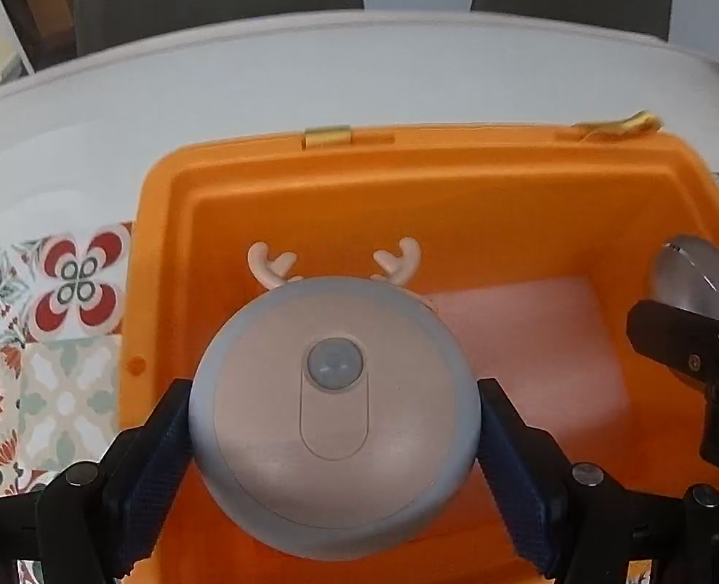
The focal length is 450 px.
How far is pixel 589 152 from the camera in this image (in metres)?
0.196

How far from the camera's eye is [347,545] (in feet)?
0.288

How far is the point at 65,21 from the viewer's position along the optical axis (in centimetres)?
83.4

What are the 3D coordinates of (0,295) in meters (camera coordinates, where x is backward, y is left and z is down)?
(-0.295, 0.309, 0.007)

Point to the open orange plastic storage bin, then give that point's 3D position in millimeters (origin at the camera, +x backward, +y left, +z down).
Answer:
(412, 184), at (-196, -24, -48)

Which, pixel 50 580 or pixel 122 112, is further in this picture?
pixel 122 112

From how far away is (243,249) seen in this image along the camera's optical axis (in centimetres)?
21.9

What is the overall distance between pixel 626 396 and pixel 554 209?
0.501ft

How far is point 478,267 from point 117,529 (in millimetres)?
249

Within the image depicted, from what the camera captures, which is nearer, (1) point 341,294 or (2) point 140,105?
(1) point 341,294

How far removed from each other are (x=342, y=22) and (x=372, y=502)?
1.769ft

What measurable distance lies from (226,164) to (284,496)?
0.454 ft

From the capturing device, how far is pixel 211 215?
7.50 inches

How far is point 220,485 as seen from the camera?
91mm

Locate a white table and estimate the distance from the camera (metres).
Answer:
(194, 97), 0.406 metres

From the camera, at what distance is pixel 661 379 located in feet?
0.783

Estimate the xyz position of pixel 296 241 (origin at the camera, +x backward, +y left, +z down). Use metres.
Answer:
(-0.221, 0.032, -0.025)

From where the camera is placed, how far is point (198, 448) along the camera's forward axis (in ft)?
0.310

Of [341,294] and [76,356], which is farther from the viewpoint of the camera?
[76,356]
